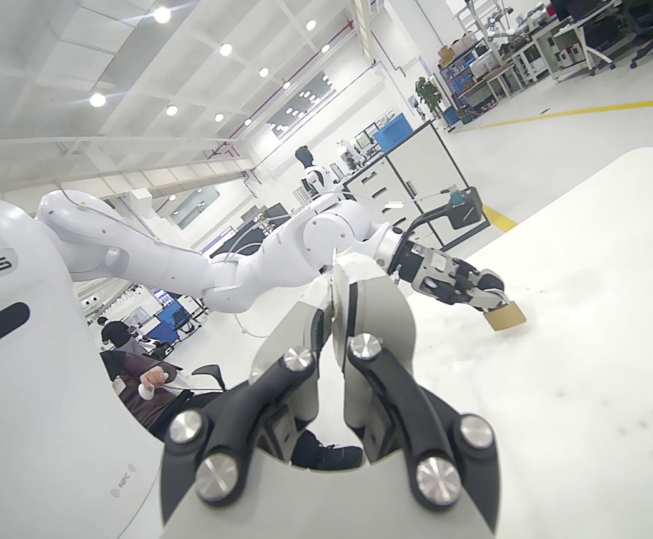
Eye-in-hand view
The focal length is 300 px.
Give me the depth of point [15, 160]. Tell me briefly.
Measured from the camera, point [15, 160] is 370.4 centimetres away.
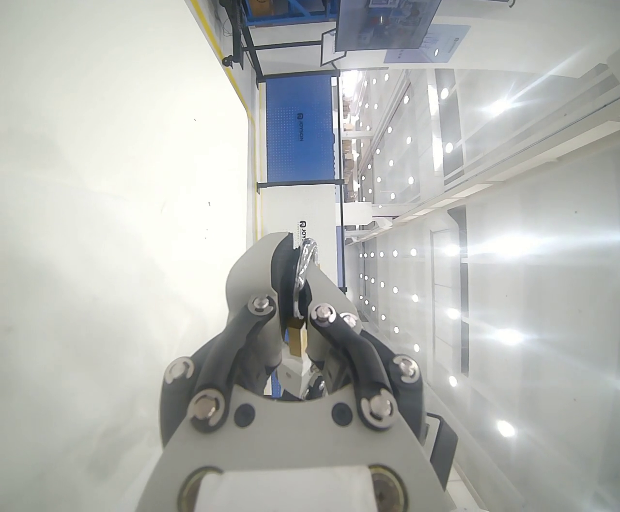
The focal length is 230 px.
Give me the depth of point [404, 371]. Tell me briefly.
Measured from the camera, point [404, 371] is 7.5 centimetres away.
